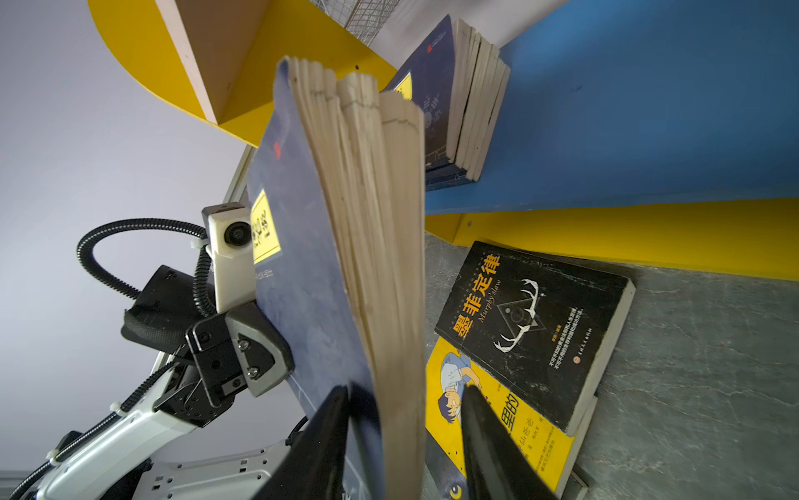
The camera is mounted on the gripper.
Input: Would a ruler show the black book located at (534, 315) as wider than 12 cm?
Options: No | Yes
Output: Yes
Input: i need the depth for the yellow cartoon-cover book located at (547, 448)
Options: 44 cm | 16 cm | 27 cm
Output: 27 cm
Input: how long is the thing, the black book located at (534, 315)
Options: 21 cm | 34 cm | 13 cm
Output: 21 cm
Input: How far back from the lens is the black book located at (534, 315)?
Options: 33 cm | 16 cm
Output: 33 cm
